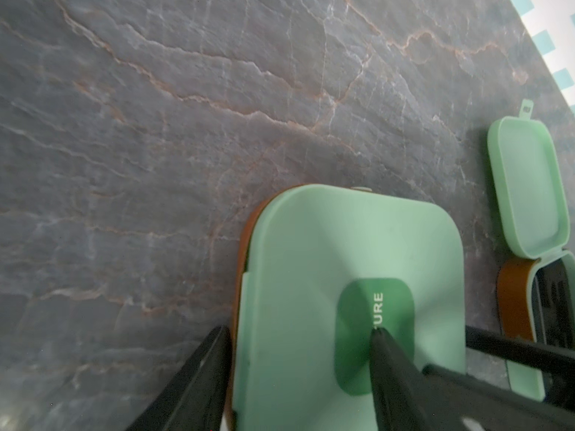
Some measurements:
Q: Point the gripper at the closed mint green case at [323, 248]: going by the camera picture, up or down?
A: up
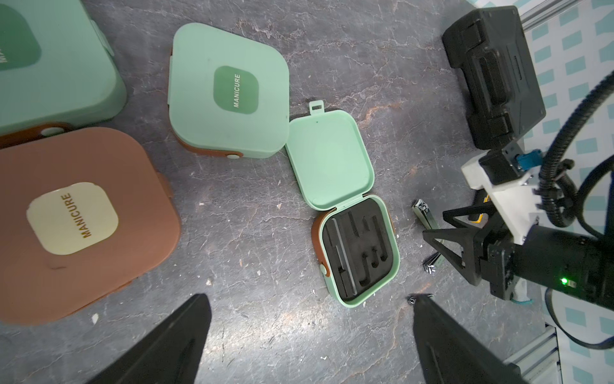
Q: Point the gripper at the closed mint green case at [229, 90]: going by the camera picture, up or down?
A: up
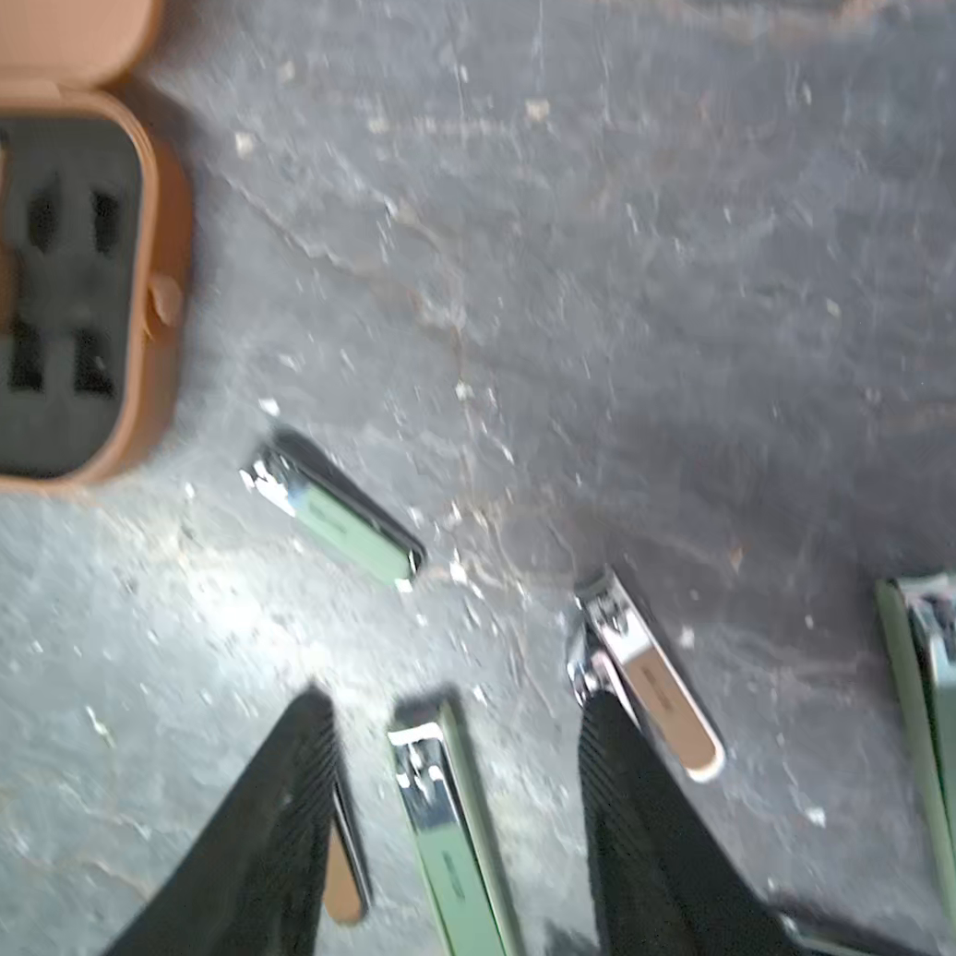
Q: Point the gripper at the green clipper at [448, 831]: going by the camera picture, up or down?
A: down
